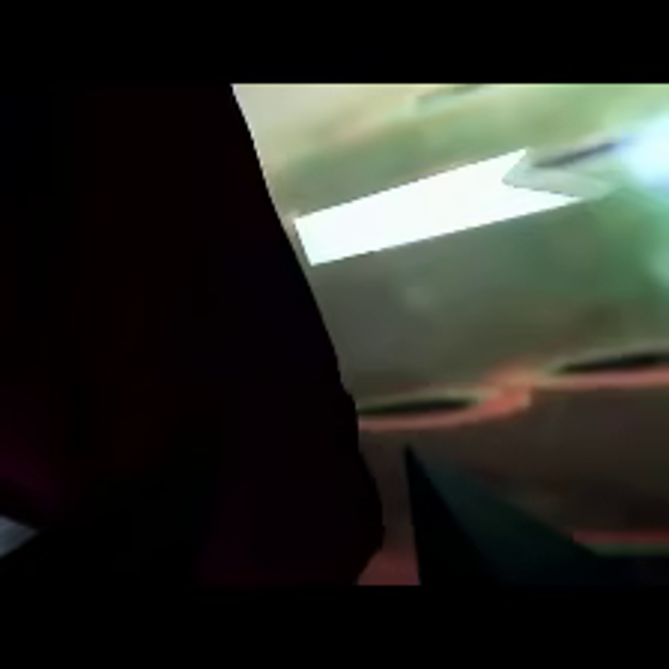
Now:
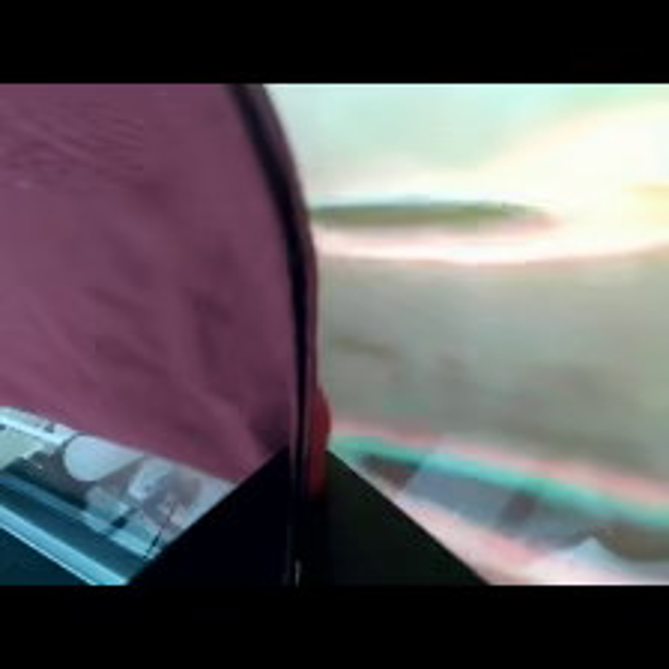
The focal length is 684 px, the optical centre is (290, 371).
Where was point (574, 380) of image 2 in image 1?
[602, 484]
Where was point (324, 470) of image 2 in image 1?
on the gripper
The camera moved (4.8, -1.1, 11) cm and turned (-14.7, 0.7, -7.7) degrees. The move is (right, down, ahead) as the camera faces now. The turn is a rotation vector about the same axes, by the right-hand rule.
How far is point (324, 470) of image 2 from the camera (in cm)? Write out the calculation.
Match in image 1: it moves with the camera, so can't triangulate
Depth ~ 14.6 cm
